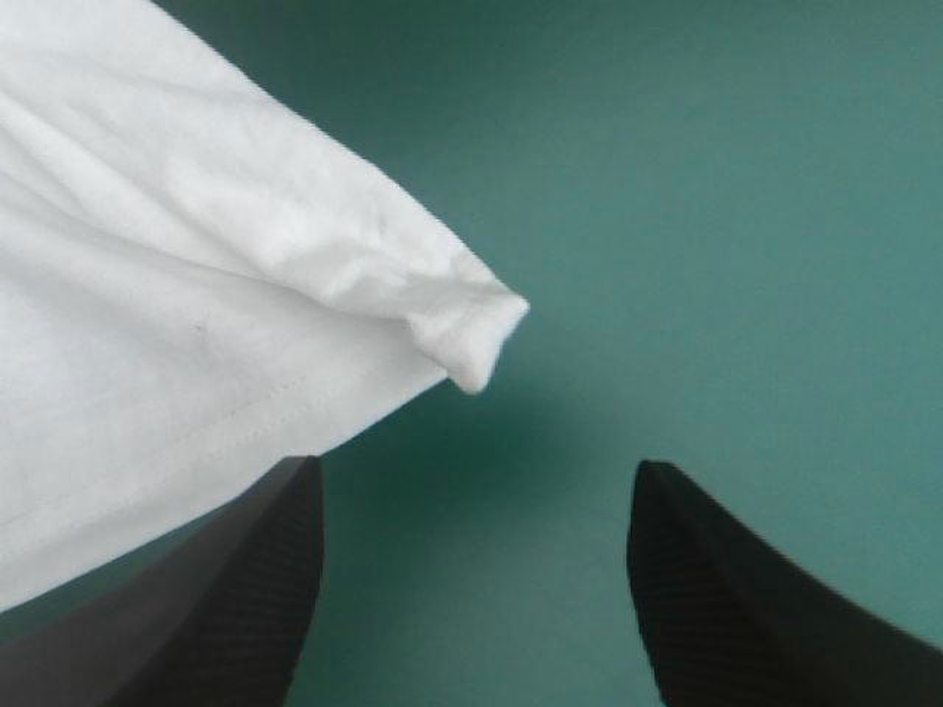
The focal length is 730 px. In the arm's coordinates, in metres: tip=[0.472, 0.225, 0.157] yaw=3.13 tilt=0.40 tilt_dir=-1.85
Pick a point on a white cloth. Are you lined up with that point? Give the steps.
White cloth: at (227, 295)
Spot straight below the gripper: (445, 447)
Gap right in the picture ≈ -0.053 m
Gap up in the picture ≈ 0.037 m
Picture right, in the arm's axes = (cos(yaw), sin(yaw)) = (cos(3.13), sin(3.13)) = (-1.000, 0.012)
Picture up, in the arm's axes = (-sin(yaw), cos(yaw)) = (-0.012, -1.000)
Move = gap right * picture right + gap up * picture up = -0.053 * (-1.000, 0.012) + 0.037 * (-0.012, -1.000) = (0.053, -0.038) m
New position = tip + move = (0.472, 0.225) + (0.053, -0.038) = (0.525, 0.187) m
Distance to move = sqrt(0.053^2 + (-0.038)^2) = 0.065 m
Lined up (within 0.02 m)? 0.065 >= 0.02, so no
